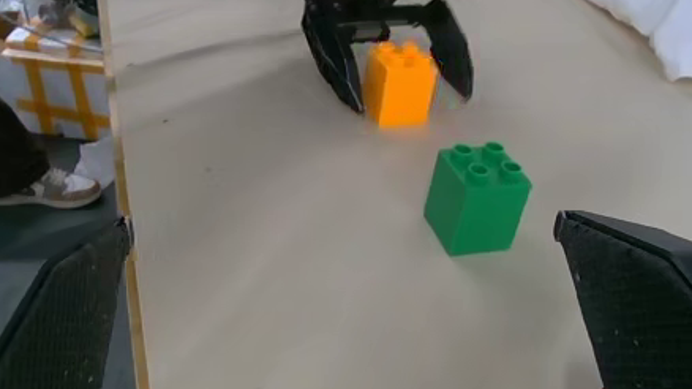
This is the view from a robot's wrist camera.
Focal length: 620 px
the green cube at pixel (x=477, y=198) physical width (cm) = 4.2
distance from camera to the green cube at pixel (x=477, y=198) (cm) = 26.3
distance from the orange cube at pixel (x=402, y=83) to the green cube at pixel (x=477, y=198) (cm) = 11.3
